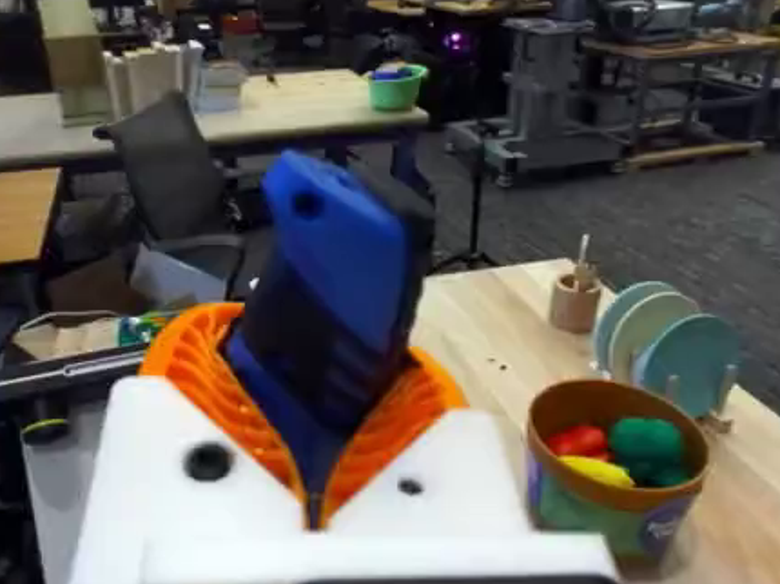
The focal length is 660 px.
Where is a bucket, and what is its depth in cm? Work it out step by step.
Location: (390, 93)
Edge pixels: (369, 91), (419, 85)
Size in pixels = √((419 - 369)² + (91 - 85)²) = 50 px
Real size ≈ 17.9 cm
Distance = focal length × real size / size in pixels = 660 × 17.9 / 50 = 236.3 cm
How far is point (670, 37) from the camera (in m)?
3.95
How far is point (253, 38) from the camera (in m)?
4.93
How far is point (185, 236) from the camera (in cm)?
175.7
